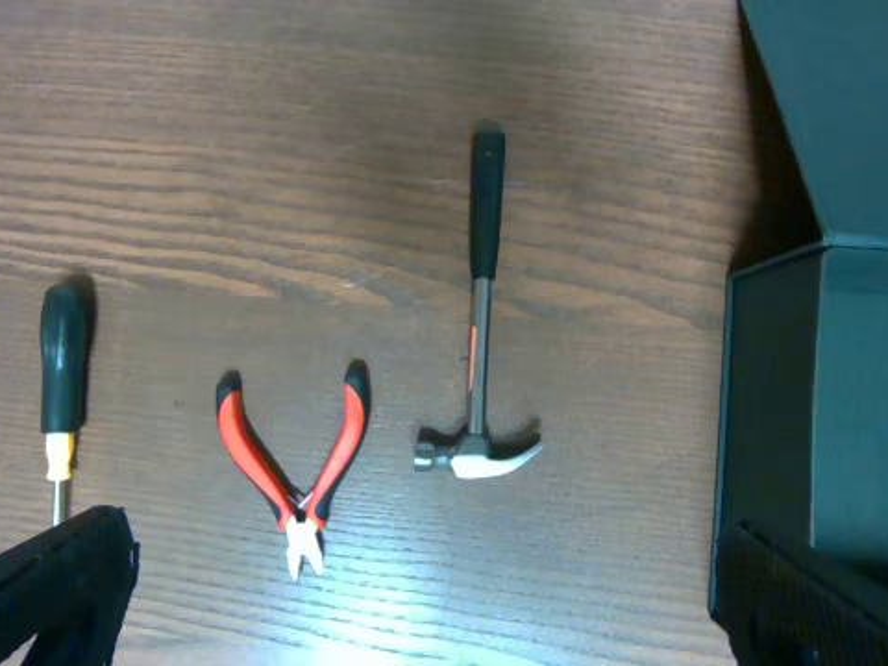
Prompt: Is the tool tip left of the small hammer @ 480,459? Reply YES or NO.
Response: YES

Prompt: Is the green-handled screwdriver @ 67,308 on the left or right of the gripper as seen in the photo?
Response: left

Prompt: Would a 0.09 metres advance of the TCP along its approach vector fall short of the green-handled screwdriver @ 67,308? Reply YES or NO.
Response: YES

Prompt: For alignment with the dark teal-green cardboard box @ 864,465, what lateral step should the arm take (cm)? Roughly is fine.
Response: 23 centimetres right

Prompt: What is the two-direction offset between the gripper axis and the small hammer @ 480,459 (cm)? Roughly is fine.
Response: 3 centimetres right and 12 centimetres down

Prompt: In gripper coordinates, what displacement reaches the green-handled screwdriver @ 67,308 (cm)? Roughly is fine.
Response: 18 centimetres left, 5 centimetres down and 21 centimetres forward

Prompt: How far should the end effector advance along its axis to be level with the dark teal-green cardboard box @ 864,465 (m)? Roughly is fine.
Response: 0.18 metres

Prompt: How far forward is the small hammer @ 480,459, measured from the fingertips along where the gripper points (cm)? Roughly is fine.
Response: 18 centimetres

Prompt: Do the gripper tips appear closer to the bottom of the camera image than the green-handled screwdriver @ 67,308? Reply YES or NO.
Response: YES

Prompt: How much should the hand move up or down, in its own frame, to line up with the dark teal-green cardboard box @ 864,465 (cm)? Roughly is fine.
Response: 13 centimetres down

